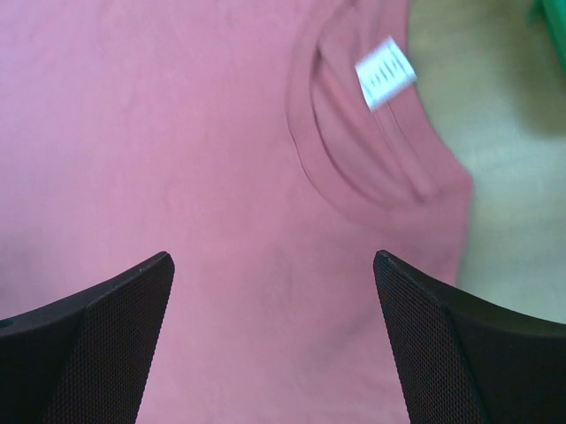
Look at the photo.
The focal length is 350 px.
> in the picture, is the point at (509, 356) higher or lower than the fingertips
Lower
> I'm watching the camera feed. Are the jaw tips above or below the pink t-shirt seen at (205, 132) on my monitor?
Below
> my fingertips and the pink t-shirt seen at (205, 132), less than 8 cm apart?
No
